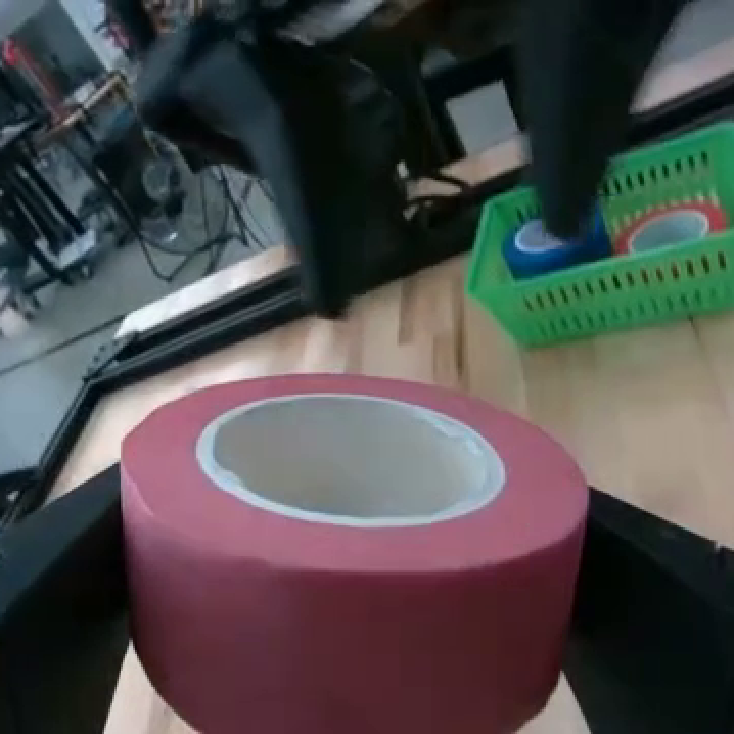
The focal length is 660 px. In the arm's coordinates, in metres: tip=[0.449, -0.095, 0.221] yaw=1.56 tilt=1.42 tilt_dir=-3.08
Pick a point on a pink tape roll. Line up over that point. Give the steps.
Pink tape roll: at (301, 463)
Where the gripper would land: (335, 490)
Gap right in the image ≈ -0.004 m
Gap up in the image ≈ 0.004 m
Image right, in the arm's axes = (cos(yaw), sin(yaw)) = (cos(1.56), sin(1.56)) = (0.011, 1.000)
Image up, in the arm's axes = (-sin(yaw), cos(yaw)) = (-1.000, 0.011)
Move = gap right × image right + gap up × image up = -0.004 × (0.011, 1.000) + 0.004 × (-1.000, 0.011) = (-0.004, -0.004) m
Target = tip + move = (0.449, -0.095) + (-0.004, -0.004) = (0.445, -0.099) m
Length of the move = √((-0.004)² + (-0.004)²) = 0.006 m
Lined up before moving (within 0.02 m)? 0.006 < 0.02, so yes
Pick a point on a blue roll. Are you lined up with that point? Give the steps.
Blue roll: at (538, 254)
Where the gripper would land: (335, 490)
Gap right in the image ≈ 0.106 m
Gap up in the image ≈ 0.311 m
Image right, in the arm's axes = (cos(yaw), sin(yaw)) = (cos(1.56), sin(1.56)) = (0.011, 1.000)
Image up, in the arm's axes = (-sin(yaw), cos(yaw)) = (-1.000, 0.011)
Move = gap right × image right + gap up × image up = 0.106 × (0.011, 1.000) + 0.311 × (-1.000, 0.011) = (-0.310, 0.109) m
Target = tip + move = (0.449, -0.095) + (-0.310, 0.109) = (0.139, 0.014) m
Length of the move = √((-0.310)² + 0.109²) = 0.329 m
Lined up (within 0.02 m)? 0.329 ≥ 0.02, so no
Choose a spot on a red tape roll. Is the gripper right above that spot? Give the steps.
Red tape roll: at (679, 223)
Where the gripper would land: (335, 490)
Gap right in the image ≈ 0.189 m
Gap up in the image ≈ 0.310 m
Image right, in the arm's axes = (cos(yaw), sin(yaw)) = (cos(1.56), sin(1.56)) = (0.011, 1.000)
Image up, in the arm's axes = (-sin(yaw), cos(yaw)) = (-1.000, 0.011)
Move = gap right × image right + gap up × image up = 0.189 × (0.011, 1.000) + 0.310 × (-1.000, 0.011) = (-0.308, 0.192) m
Target = tip + move = (0.449, -0.095) + (-0.308, 0.192) = (0.141, 0.097) m
Length of the move = √((-0.308)² + 0.192²) = 0.363 m
Lined up (within 0.02 m)? 0.363 ≥ 0.02, so no
